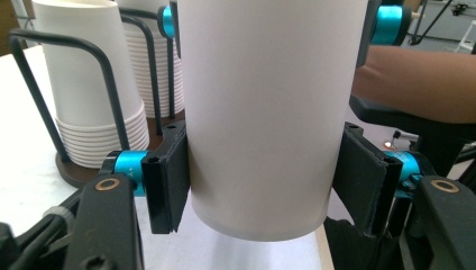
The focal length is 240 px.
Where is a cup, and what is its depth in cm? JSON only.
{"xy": [258, 113], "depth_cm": 7.2}
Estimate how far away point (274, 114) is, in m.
0.071
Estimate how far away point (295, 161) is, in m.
0.078
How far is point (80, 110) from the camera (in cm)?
19.3
